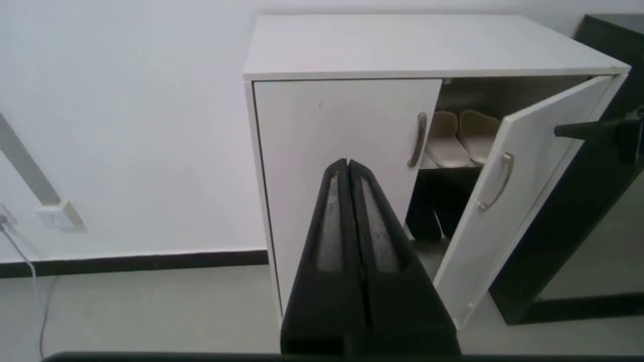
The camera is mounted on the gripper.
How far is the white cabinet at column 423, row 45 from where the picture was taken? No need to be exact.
45 cm
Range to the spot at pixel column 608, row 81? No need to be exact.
43 cm
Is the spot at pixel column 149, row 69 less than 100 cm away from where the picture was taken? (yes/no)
yes
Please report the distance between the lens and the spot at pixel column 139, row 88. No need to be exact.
64 cm
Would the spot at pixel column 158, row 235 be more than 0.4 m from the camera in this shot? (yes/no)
yes
